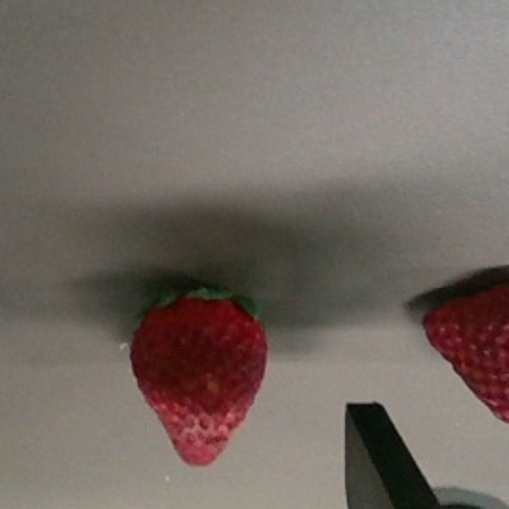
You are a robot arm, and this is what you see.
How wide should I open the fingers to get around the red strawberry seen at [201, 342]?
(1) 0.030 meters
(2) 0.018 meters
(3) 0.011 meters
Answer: (1)
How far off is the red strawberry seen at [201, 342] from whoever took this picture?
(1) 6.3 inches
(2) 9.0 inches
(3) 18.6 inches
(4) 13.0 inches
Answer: (1)
